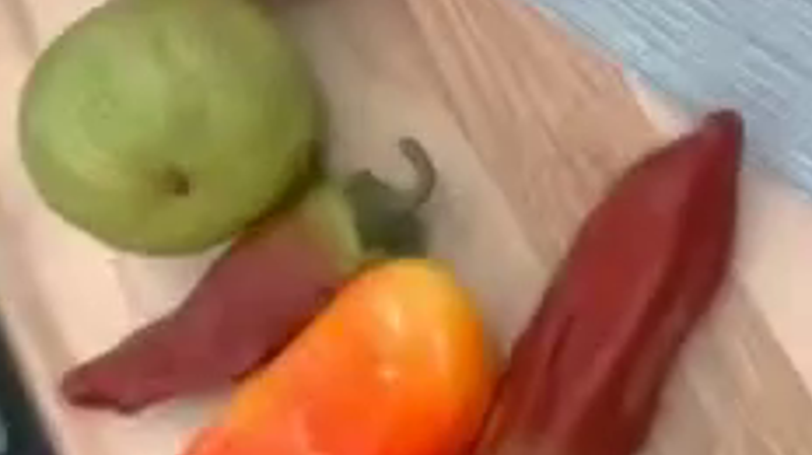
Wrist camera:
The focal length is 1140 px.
which way must the dark red pepper at (603, 344) travel sideways to end up centred in the photo?
left

Horizontally in the image, is the orange pepper at (334, 439) on the left or the right of the pear at (166, 113)?
right

The pear at (166, 113) won't move. To reach it, does the dark red pepper at (603, 344) go up or down in the image?
up

Is the width of the pear at (166, 113) shorter than 20 cm? True or false?
true

